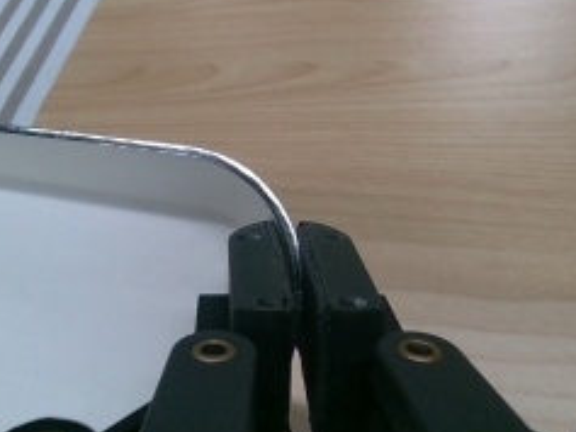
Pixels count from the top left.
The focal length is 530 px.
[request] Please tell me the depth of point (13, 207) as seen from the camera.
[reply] 15.7 centimetres, roughly.
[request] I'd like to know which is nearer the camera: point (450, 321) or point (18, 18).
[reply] It's point (450, 321).
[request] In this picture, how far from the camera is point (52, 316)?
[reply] Approximately 13.6 centimetres.
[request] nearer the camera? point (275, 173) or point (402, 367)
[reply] Pretty sure it's point (402, 367).
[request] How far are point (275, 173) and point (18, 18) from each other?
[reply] Close to 22.2 centimetres.
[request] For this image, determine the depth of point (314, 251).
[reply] It's roughly 9.3 centimetres from the lens.
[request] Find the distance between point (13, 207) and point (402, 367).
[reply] I get 13.5 centimetres.
